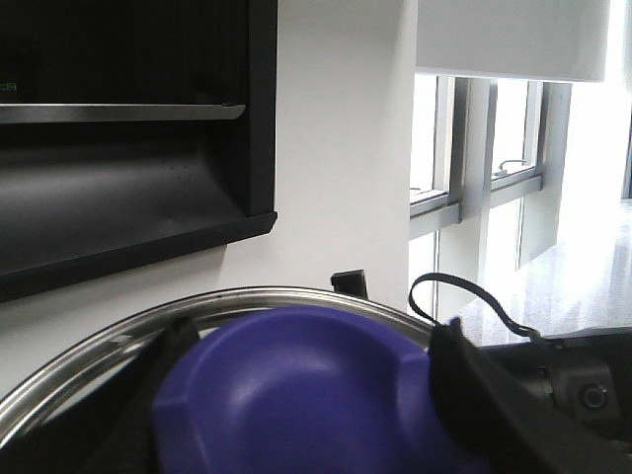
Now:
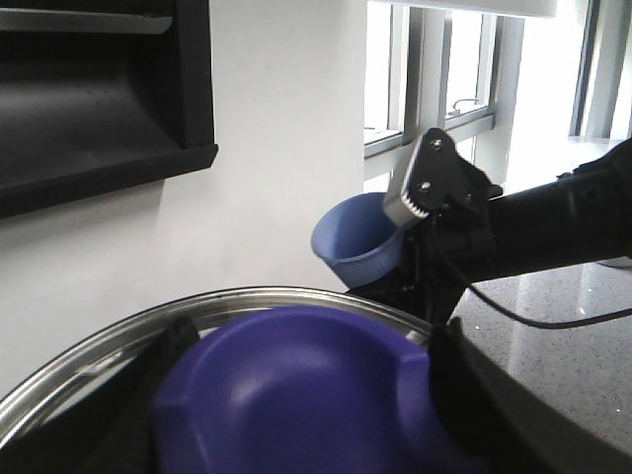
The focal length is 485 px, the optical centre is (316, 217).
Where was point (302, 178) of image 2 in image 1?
[351, 240]
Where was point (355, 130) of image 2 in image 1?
[400, 195]
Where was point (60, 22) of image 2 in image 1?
[156, 114]
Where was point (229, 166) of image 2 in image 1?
[285, 231]
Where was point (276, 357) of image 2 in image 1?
moved
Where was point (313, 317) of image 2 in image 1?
moved
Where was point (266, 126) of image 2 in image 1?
[319, 193]
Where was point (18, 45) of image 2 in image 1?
[118, 130]
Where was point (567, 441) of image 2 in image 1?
on the gripper
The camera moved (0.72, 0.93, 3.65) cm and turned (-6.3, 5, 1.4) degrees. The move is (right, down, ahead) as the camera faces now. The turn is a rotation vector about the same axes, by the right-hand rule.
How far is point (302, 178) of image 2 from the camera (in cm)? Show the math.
In image 1: (351, 240)
Lens distortion: small
Corrected for the turn = (351, 240) rotated by (6.3, -5, -1.4) degrees = (308, 186)
Disparity in y = 186 - 178 = 8 px, too small to triangulate
Depth by eye ~ 65.9 cm
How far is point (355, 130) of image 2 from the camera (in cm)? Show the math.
In image 1: (400, 195)
Lens distortion: small
Corrected for the turn = (400, 195) rotated by (6.3, -5, -1.4) degrees = (356, 140)
Disparity in y = 140 - 130 = 10 px
Pixels from centre = 140 - 217 = -77 px
Depth = (focal length * move down - pixels from centre * move ahead) / disparity = (485 * 0.93 - (-77) * 3.65) / 10 = (451.05 - (-281.05)) / 10 = 732.1 / 10 = 73.2 cm
